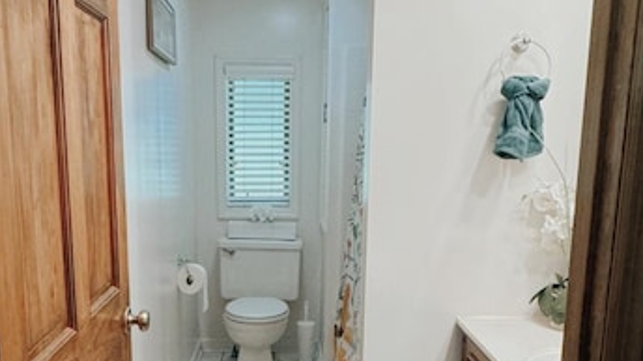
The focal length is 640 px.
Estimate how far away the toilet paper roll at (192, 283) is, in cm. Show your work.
Edge pixels: (202, 265), (202, 310)
True span ~ 23.8 cm
Apparent span = 310 - 265 = 45 px
Distance from the camera = focal length * true span / apparent span = 640 * 23.8 / 45 = 338.5 cm
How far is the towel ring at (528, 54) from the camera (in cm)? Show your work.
Edge pixels: (496, 63), (553, 63)
True span ~ 18.7 cm
Apparent span = 553 - 496 = 57 px
Distance from the camera = focal length * true span / apparent span = 640 * 18.7 / 57 = 210.0 cm
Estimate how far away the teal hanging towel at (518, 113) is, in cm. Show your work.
Edge pixels: (526, 74), (516, 161)
True span ~ 28.4 cm
Apparent span = sqrt((526 - 516)**2 + (161 - 74)**2) = 88 px
Distance from the camera = focal length * true span / apparent span = 640 * 28.4 / 88 = 206.5 cm
